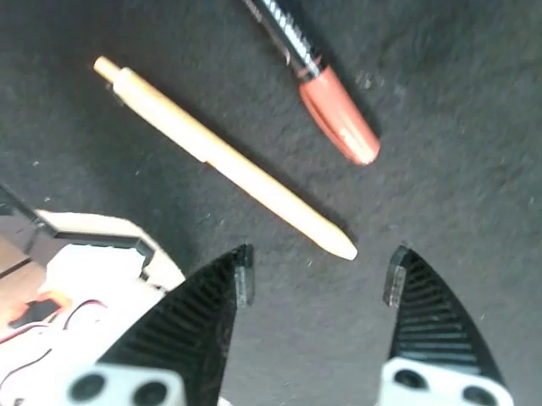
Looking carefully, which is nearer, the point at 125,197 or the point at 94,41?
the point at 94,41

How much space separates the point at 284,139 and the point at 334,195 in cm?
3.6

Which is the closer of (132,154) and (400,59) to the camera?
(400,59)

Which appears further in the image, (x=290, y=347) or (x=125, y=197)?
(x=290, y=347)

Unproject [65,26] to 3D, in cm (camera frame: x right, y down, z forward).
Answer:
(-8.8, -7.2, 15.6)

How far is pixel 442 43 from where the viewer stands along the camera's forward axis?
13.4 centimetres

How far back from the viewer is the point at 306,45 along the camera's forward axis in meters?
0.14

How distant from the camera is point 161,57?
0.513 ft

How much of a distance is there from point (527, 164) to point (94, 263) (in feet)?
0.76

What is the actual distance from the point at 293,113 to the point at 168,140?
0.06m

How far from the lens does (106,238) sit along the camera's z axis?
226 mm

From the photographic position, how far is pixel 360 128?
0.490 feet

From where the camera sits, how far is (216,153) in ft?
0.57

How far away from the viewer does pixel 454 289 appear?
199mm

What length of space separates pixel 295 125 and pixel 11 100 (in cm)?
13.7

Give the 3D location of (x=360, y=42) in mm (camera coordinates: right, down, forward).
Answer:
(29, -59, 140)

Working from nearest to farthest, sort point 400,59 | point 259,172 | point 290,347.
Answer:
point 400,59 → point 259,172 → point 290,347

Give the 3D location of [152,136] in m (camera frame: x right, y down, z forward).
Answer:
(-0.060, -0.031, 0.179)

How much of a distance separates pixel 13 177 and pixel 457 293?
246 mm

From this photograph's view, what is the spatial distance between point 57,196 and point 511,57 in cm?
22.4

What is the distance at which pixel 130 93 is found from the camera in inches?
6.38

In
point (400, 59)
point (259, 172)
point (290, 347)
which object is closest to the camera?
point (400, 59)

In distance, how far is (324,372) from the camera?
0.27 meters
